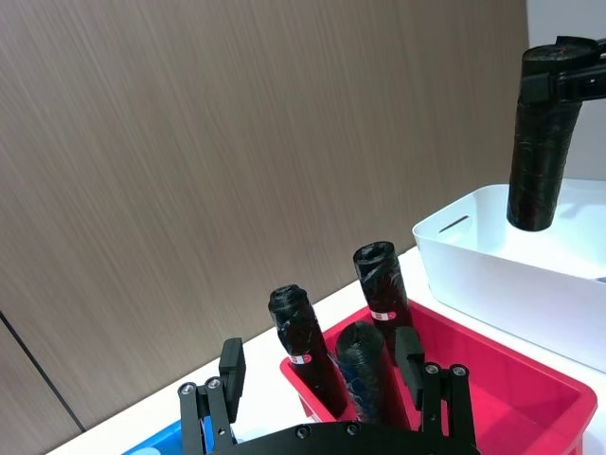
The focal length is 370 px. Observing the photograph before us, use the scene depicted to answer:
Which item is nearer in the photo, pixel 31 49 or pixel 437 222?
pixel 31 49

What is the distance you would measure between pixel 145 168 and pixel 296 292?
0.275m

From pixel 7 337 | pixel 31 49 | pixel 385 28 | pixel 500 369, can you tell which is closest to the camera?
pixel 500 369

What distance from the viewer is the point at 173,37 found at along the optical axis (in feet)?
1.572

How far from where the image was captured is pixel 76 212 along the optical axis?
467 mm

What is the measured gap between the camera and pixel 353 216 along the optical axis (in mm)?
659

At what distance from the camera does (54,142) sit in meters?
0.444

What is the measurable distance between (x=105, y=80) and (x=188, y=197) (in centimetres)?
17.7

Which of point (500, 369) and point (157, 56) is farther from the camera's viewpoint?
point (157, 56)

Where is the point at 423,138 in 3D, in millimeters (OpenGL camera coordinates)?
(222, 157, -699)

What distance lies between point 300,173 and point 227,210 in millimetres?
130

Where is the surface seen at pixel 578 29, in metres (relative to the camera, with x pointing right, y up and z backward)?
(0.512, 0.362, -0.695)

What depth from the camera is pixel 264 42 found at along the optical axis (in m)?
0.532

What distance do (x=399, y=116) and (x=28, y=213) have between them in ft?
1.884

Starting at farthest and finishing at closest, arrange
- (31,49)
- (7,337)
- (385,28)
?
(385,28)
(7,337)
(31,49)

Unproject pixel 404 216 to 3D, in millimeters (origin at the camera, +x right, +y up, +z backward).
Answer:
(190, 12, -713)

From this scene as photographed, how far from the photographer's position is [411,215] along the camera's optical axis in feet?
2.363

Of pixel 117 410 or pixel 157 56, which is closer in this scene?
pixel 157 56

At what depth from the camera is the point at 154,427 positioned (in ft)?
1.601

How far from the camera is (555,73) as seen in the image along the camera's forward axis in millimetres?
254

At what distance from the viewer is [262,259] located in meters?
0.595

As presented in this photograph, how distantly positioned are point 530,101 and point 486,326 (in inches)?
12.14

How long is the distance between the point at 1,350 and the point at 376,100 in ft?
2.109
